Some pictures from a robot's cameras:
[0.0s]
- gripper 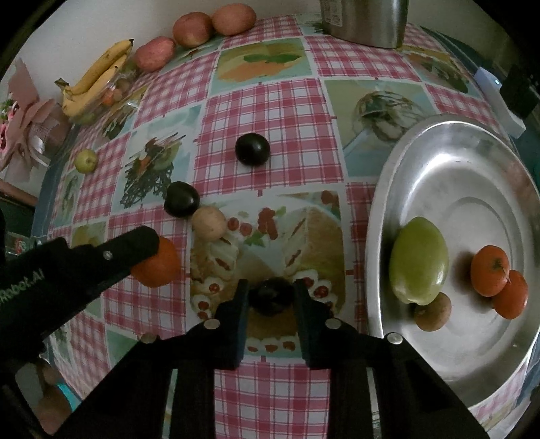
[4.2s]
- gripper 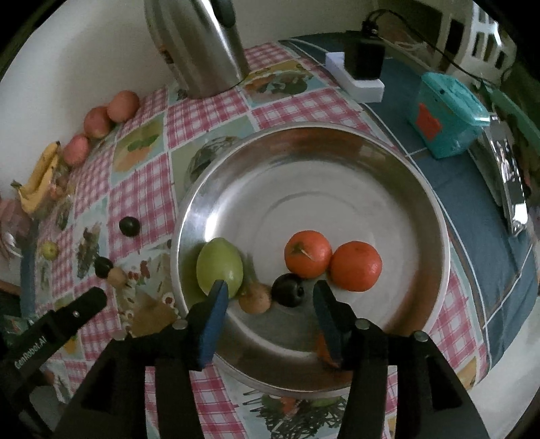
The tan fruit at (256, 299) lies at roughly 14.9 cm from the camera.
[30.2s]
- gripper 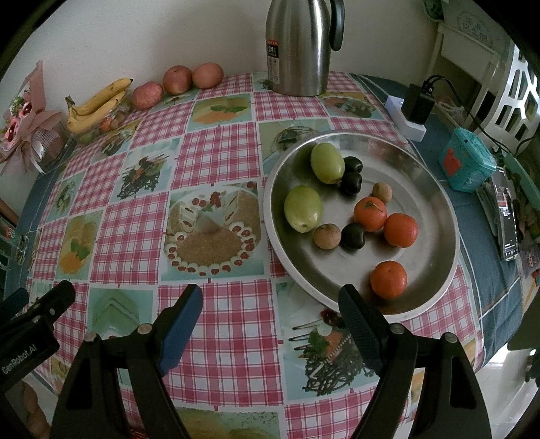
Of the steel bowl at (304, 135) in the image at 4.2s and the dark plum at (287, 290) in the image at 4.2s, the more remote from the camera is the steel bowl.
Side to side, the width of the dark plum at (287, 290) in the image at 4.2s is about 2.5 cm.
